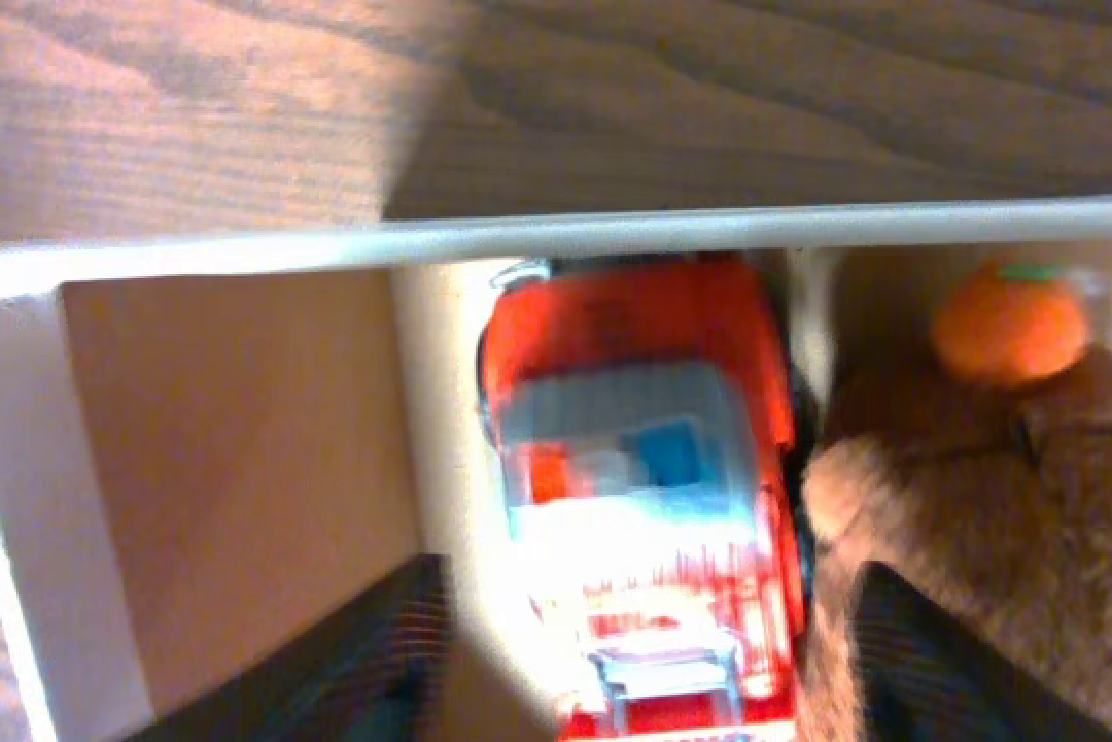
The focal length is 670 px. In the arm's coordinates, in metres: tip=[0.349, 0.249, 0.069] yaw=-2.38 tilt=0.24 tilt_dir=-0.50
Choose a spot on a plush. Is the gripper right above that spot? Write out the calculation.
Plush: pixel (1040, 487)
Spot straight below the gripper: (646, 575)
Error right in the image ≈ 0.065 m
Error up in the image ≈ 0.013 m
Image right, in the arm's axes = (cos(yaw), sin(yaw)) = (cos(-2.38), sin(-2.38)) = (-0.724, -0.690)
Image up, in the arm's axes = (-sin(yaw), cos(yaw)) = (0.690, -0.724)
Move = error right × image right + error up × image up = 0.065 × (-0.724, -0.690) + 0.013 × (0.690, -0.724) = (-0.038, -0.054) m
New position = tip + move = (0.349, 0.249) + (-0.038, -0.054) = (0.311, 0.195) m
Length of the move = √((-0.038)² + (-0.054)²) = 0.066 m
Lined up (within 0.02 m)? 0.066 ≥ 0.02, so no
